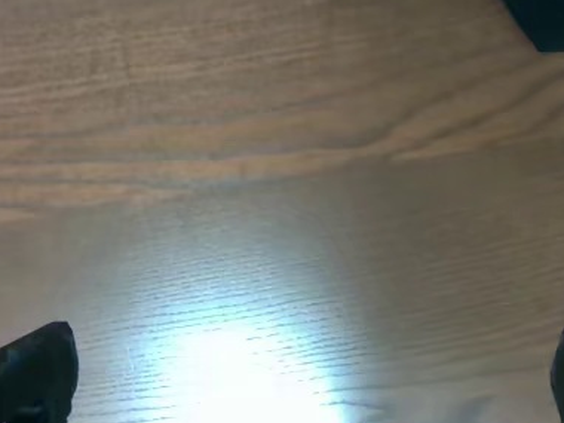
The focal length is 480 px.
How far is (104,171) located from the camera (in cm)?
33.9

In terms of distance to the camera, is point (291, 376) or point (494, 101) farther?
point (291, 376)

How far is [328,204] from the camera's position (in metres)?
0.336

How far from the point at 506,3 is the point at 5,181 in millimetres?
366

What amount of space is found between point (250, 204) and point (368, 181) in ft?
0.276

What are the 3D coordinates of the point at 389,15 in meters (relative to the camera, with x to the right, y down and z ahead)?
(0.074, -0.134, 0.318)

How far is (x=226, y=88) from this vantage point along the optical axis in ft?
1.079

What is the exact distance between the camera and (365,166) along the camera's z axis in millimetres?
332

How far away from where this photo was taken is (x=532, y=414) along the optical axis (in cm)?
34.9

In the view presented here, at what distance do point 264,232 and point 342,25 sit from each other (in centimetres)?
15.2

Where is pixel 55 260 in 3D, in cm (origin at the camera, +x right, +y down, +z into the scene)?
(-15.7, 3.4, 34.9)

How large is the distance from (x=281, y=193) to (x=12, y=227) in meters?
0.188

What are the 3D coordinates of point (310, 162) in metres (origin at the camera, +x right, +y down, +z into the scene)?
(0.021, -0.034, 0.333)

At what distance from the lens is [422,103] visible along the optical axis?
324 mm

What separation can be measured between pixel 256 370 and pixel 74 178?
0.607 feet

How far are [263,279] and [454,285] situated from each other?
0.448 ft

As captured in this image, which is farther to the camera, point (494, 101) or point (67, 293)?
point (67, 293)

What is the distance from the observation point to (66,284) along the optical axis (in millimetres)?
351

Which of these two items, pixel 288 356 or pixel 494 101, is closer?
pixel 494 101

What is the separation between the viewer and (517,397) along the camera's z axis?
34.8 centimetres

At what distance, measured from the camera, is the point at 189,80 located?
1.080 feet
